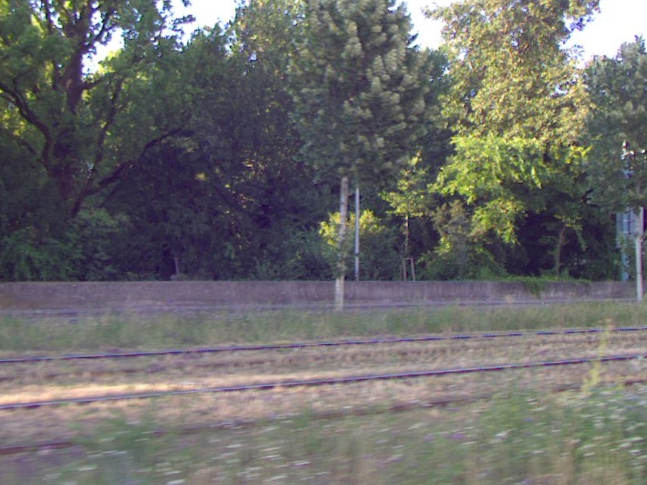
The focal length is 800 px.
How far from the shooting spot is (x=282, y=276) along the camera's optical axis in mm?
28699

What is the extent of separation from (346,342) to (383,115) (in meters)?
6.46

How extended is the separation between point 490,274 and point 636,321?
18275 mm

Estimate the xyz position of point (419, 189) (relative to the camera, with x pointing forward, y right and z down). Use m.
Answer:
(38.78, 4.49, -2.46)

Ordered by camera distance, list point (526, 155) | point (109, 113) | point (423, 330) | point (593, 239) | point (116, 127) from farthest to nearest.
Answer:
point (593, 239) > point (526, 155) > point (116, 127) > point (109, 113) > point (423, 330)

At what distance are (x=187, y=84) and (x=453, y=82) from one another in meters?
23.7

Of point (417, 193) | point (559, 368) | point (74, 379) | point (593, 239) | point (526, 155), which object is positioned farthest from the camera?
point (593, 239)

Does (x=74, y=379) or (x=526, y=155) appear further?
(x=526, y=155)

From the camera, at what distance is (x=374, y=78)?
51.7 feet

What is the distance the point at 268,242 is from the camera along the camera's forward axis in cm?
2958

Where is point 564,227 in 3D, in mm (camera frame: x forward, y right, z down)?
(46537, 13525, -791)

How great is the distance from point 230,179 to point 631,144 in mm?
13445

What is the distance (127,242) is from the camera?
26.4 metres

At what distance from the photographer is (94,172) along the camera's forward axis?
30.0 meters

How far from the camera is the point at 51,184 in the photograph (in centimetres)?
2592

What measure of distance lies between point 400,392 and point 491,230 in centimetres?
3182

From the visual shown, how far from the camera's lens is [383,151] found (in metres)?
16.7

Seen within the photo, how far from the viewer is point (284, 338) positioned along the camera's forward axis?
1211 cm

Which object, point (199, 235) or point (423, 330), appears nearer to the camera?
point (423, 330)

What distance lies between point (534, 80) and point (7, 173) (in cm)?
2843

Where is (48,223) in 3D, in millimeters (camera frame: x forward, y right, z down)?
(25169, -8904, -588)

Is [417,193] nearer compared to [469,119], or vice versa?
[417,193]

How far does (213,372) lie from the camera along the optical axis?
27.6 ft
